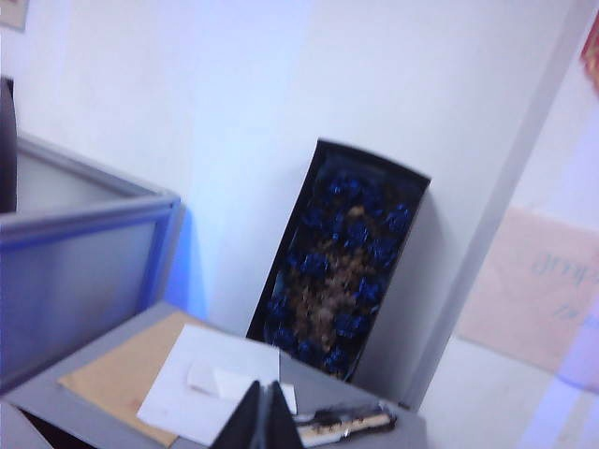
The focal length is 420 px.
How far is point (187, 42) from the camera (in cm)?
91.7
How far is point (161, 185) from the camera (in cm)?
98.9
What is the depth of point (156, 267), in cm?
95.3
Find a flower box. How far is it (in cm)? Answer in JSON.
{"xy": [342, 263], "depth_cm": 80.0}
